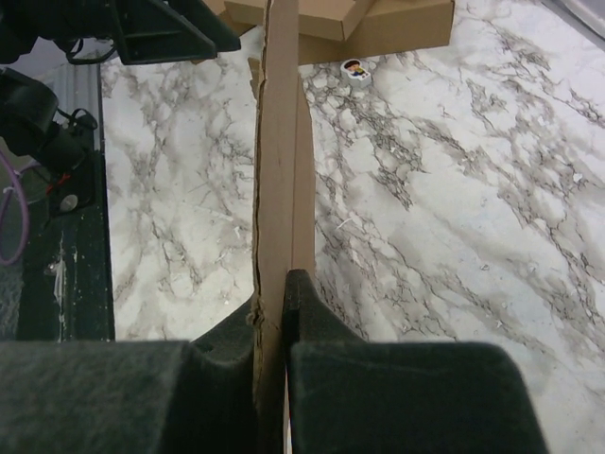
camera to the spot at pixel (420, 304) distance pls
Roughly is fine. Tell me briefly.
Approximately 38 cm.
How far back from the lens is the spot at pixel (465, 268)? Roughly is fine. Tell me briefly.
Around 39 cm.
i need the depth for the spot at pixel (348, 287)
Roughly is fine. Tell me briefly.
41 cm from the camera.
What's the z-distance of the spot at pixel (361, 14) from the camera? Roughly is fine. Answer in a sentence.
Its depth is about 51 cm.
Checking: how far is the spot at pixel (488, 270) from my camera right now? Roughly is fine. Tell me briefly.
Maybe 38 cm.
